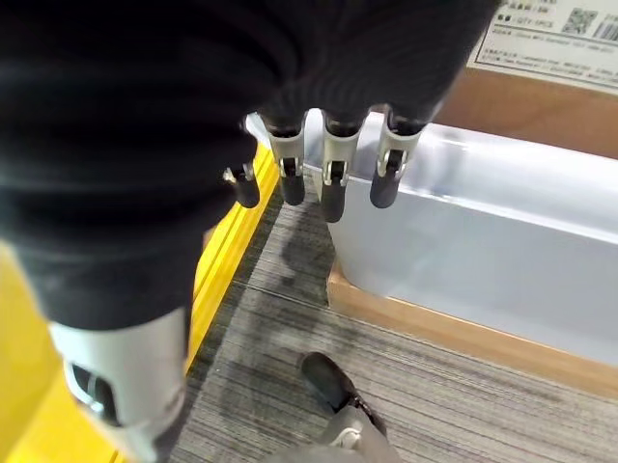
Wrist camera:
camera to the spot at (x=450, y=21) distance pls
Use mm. 62mm.
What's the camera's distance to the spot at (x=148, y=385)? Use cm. 6.9cm.
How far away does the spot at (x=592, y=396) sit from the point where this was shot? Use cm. 51.4cm.
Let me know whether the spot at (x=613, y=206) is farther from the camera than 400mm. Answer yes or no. No.
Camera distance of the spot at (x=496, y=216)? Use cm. 19.5cm.
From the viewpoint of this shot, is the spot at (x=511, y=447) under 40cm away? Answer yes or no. No.
